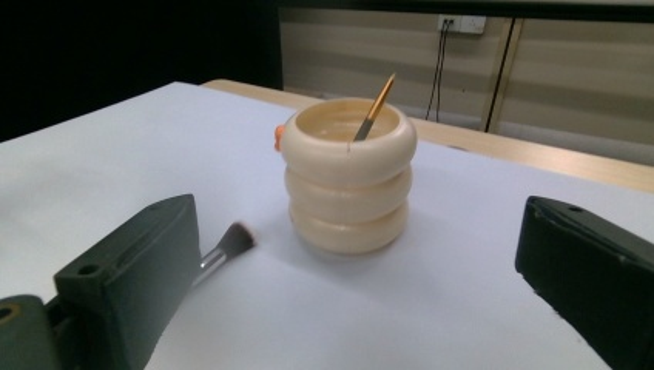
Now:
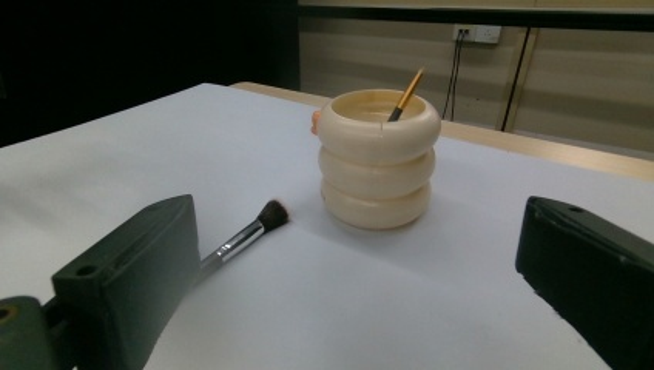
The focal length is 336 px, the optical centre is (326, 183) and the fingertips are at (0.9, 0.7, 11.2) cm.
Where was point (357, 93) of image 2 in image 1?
[325, 103]
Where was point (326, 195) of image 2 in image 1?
[294, 216]
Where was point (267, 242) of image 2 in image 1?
[230, 271]
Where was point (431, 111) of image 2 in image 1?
[405, 125]
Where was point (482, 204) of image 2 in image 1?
[463, 220]
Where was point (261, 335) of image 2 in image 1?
out of view
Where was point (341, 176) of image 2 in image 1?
[308, 199]
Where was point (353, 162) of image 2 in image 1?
[320, 185]
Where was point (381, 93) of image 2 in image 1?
[353, 102]
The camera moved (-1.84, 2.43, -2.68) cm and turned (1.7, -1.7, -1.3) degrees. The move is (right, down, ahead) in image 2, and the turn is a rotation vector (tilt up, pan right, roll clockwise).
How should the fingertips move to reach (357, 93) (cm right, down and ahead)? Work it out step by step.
Same point in image 1: (325, 103)
Lens distortion: small
With the camera's turn undone = (325, 103) rotated by (-1.7, 1.7, 1.3) degrees = (337, 114)
Disparity in y = 114 - 93 = 21 px
Pixels from centre = 114 - 183 = -69 px
Depth = (focal length * move down - pixels from centre * move ahead) / disparity = (336 * 2.43 - (-69) * (-2.68)) / 21 = (816.48 - 184.92) / 21 = 631.56 / 21 = 30.1 cm
Right of the camera = (x - centre x) * depth / focal length = (357 - 326) * 30.1 / 336 = 2.8 cm
Down from the camera = (y - centre y) * depth / focal length = (93 - 183) * 30.1 / 336 = -8.1 cm
Offset = (right, down, depth) - fingertips = (2.8, -8.1, 30.1) - (0.9, 0.7, 11.2) = (1.9, -8.8, 18.9) cm
If I closed now, would that point be between the fingertips? no
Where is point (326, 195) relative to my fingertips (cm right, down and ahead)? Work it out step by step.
Same point in image 1: (294, 216)
Lens distortion: small
With the camera's turn undone = (294, 216) rotated by (-1.7, 1.7, 1.3) degrees = (303, 225)
Disparity in y = 225 - 195 = 30 px
Pixels from centre = 225 - 183 = 42 px
Depth = (focal length * move down - pixels from centre * move ahead) / disparity = (336 * 2.43 - 42 * (-2.68)) / 30 = (816.48 - (-112.56)) / 30 = 929.04 / 30 = 31.0 cm
Right of the camera = (x - centre x) * depth / focal length = (326 - 326) * 31.0 / 336 = 0.0 cm
Down from the camera = (y - centre y) * depth / focal length = (195 - 183) * 31.0 / 336 = 1.1 cm
Offset = (right, down, depth) - fingertips = (0.0, 1.1, 31.0) - (0.9, 0.7, 11.2) = (-0.9, 0.4, 19.8) cm
If I closed now, would that point be between the fingertips? no
